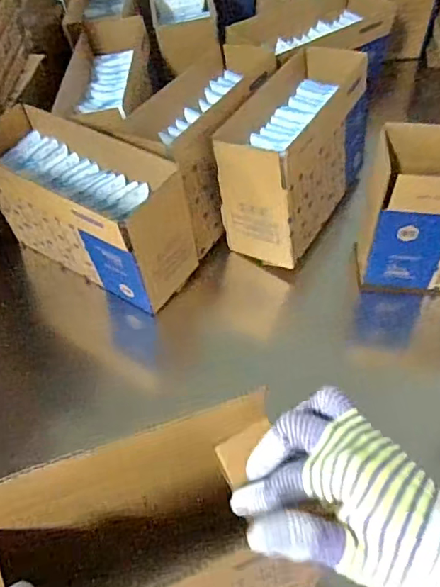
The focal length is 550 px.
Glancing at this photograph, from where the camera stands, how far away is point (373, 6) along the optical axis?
846 millimetres

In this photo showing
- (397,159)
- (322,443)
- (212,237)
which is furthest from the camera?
(212,237)

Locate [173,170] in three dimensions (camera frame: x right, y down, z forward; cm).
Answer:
(-4.7, -12.5, 55.4)

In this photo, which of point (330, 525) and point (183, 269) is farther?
point (183, 269)

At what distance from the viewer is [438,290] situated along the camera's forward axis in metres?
0.67

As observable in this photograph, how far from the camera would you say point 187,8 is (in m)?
0.90

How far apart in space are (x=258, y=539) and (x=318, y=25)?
2.631 feet

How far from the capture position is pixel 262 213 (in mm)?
648

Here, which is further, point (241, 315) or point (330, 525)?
point (241, 315)

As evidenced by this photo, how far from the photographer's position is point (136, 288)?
62.5 cm

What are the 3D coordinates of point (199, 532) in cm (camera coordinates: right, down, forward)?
(-1.6, 18.1, 42.3)

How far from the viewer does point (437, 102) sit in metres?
1.07

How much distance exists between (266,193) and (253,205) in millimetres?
30

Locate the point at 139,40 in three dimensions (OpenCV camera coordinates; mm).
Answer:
(-115, -358, 766)

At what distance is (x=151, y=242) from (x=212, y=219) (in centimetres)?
12.9

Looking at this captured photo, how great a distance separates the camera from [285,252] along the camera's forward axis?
669 mm

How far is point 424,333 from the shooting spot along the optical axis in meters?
0.70

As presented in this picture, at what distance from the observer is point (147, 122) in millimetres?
675

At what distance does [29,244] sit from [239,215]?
0.917 ft

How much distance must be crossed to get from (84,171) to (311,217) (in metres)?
0.28

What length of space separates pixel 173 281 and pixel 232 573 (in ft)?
1.31

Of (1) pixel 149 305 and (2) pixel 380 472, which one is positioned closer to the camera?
(2) pixel 380 472

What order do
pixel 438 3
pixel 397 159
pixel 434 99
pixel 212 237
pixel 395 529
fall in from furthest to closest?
pixel 434 99 > pixel 438 3 > pixel 212 237 > pixel 397 159 > pixel 395 529
